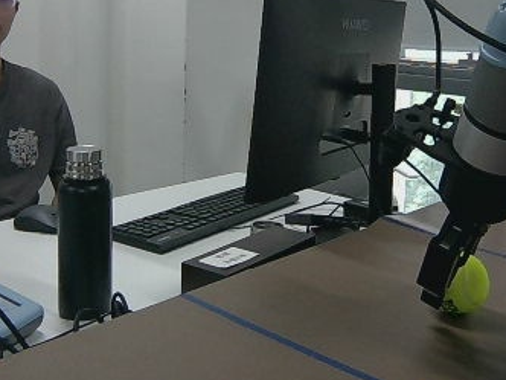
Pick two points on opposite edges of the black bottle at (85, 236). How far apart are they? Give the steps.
True size ~ 6.8 cm
Opposite edges: (58, 236), (112, 236)
Size in pixels = 112 - 58 = 54 px
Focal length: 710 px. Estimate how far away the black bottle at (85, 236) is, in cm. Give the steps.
Depth = focal length * true size / size in pixels = 710 * 6.8 / 54 = 89.4 cm
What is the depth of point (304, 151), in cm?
113.1
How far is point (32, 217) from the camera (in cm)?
130.4
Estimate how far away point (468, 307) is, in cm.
74.1
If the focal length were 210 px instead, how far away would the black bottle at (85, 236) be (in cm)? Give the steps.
Depth = focal length * true size / size in pixels = 210 * 6.8 / 54 = 26.4 cm
